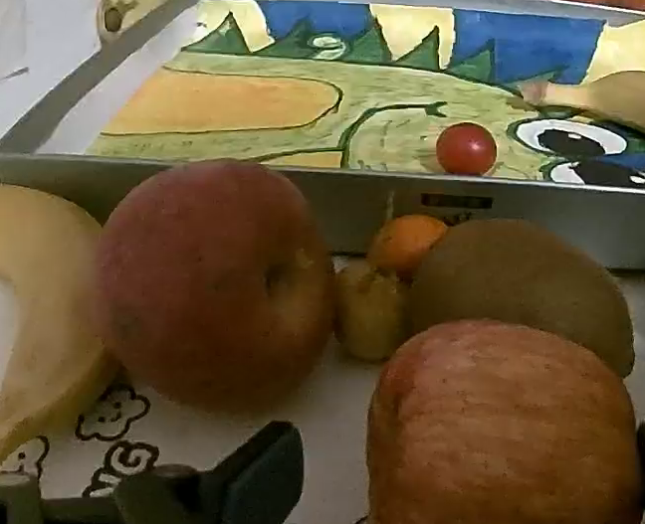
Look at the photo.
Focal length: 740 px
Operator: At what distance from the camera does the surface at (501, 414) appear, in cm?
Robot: Around 12.9 cm.
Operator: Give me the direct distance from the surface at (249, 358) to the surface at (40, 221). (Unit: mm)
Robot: Roughly 110 mm in a straight line.
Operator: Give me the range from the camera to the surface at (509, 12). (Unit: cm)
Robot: About 44.4 cm from the camera.
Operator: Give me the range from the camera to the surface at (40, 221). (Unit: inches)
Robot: Roughly 9.7 in from the viewpoint.
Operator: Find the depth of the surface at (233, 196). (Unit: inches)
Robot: It's about 7.3 in away.
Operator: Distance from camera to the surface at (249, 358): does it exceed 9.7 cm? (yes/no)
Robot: Yes
